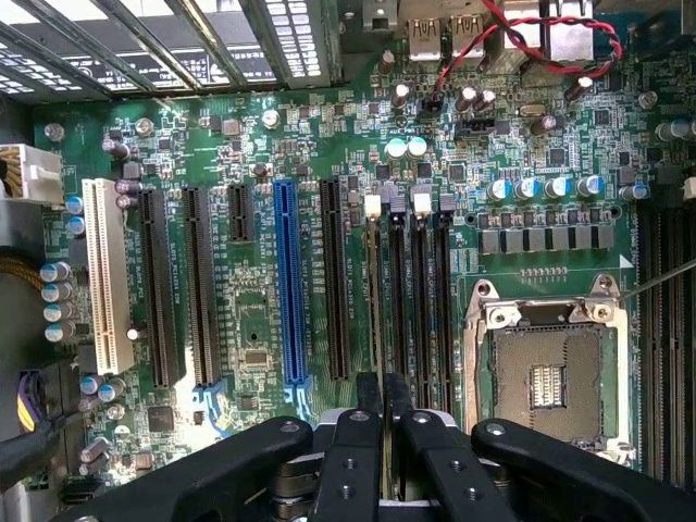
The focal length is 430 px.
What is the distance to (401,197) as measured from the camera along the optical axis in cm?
18.0

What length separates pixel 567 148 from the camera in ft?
0.641

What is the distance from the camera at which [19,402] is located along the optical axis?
0.565ft

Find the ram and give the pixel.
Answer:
(377,306)

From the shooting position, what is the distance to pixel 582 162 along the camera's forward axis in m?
0.196

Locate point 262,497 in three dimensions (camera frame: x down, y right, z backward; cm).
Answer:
(5.2, -1.9, -9.6)

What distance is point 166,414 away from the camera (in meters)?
0.205

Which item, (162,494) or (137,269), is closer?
(162,494)

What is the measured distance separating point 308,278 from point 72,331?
11.5 cm

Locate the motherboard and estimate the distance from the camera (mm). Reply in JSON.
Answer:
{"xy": [249, 326], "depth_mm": 203}

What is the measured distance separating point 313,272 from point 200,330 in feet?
0.190

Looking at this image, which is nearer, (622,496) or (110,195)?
(622,496)

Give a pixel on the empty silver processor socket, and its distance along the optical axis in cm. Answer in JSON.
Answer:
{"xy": [544, 376], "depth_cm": 20.0}

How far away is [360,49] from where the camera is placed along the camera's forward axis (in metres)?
0.192

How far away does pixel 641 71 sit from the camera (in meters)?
0.194

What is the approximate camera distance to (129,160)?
7.83 inches

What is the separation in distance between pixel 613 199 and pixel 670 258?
3.7 cm

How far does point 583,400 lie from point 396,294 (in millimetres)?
102

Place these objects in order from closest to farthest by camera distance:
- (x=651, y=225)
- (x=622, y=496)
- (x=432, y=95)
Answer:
(x=622, y=496) < (x=432, y=95) < (x=651, y=225)

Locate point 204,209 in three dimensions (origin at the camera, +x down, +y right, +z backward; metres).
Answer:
(-0.026, -0.065, -0.194)
